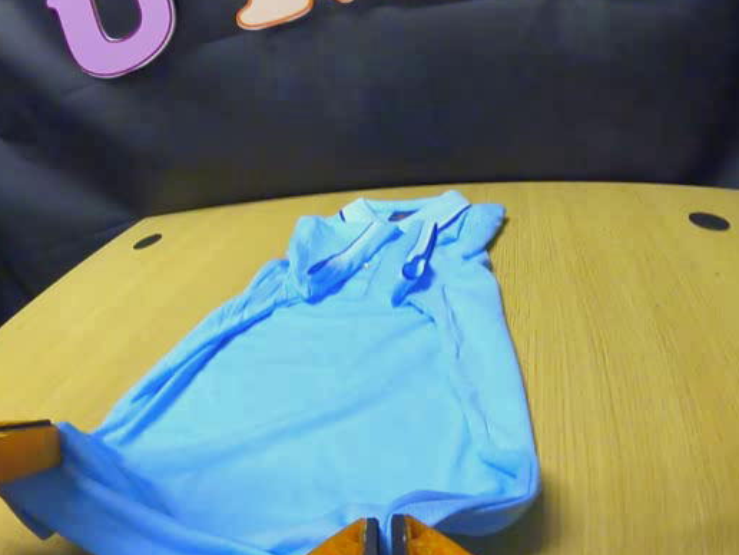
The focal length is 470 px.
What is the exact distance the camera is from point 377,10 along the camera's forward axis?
1.742 ft

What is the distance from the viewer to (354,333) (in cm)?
37.7

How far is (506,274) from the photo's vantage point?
0.423 metres

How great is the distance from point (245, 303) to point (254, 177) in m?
0.373

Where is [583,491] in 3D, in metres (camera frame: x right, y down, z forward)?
(0.119, 0.130, 0.206)

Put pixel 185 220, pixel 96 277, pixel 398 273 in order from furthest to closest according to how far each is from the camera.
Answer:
pixel 185 220
pixel 96 277
pixel 398 273

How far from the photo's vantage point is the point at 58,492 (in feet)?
0.583

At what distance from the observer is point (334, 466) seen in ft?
0.857

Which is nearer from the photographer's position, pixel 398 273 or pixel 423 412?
pixel 423 412

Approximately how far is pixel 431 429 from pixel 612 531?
0.136 m

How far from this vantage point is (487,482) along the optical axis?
0.746ft

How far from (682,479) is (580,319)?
0.174 m

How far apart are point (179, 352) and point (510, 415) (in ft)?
0.936

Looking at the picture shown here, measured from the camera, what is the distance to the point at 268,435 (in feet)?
0.956

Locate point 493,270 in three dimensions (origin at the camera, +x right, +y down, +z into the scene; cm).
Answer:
(12.0, -0.9, 43.3)

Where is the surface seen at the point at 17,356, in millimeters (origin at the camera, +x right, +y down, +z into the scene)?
(-474, 101, 471)

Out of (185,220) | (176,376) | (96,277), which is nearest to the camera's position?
(176,376)

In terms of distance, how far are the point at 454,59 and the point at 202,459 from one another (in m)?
0.600

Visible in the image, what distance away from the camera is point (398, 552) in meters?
0.106

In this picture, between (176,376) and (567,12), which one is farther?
(567,12)

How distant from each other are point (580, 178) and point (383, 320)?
0.433 metres

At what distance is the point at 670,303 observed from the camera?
13.04 inches

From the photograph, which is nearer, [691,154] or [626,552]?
[626,552]
